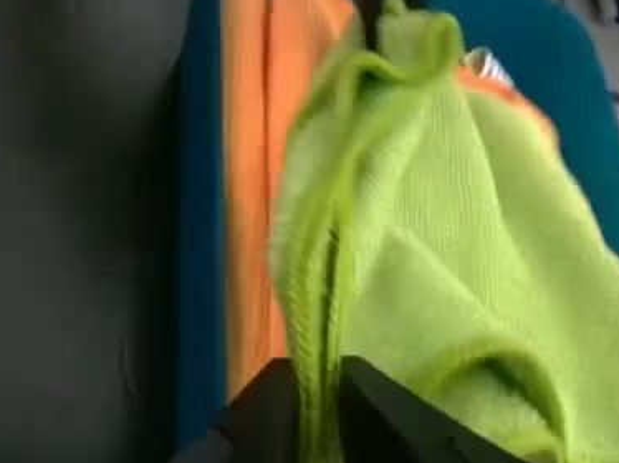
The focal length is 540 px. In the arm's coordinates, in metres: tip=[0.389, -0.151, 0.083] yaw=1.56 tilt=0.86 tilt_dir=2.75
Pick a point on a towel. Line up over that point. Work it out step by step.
Towel: at (467, 328)
Where the gripper would land: (191, 439)
Error right in the picture ≈ 0.035 m
Error up in the picture ≈ 0.013 m
Picture right, in the arm's axes = (cos(yaw), sin(yaw)) = (cos(1.56), sin(1.56)) = (0.011, 1.000)
Picture up, in the arm's axes = (-sin(yaw), cos(yaw)) = (-1.000, 0.011)
Move = error right × picture right + error up × picture up = 0.035 × (0.011, 1.000) + 0.013 × (-1.000, 0.011) = (-0.013, 0.035) m
Target = tip + move = (0.389, -0.151) + (-0.013, 0.035) = (0.376, -0.116) m
Distance to move = √((-0.013)² + 0.035²) = 0.037 m
Lined up before the move (within 0.02 m)? 0.037 ≥ 0.02, so no
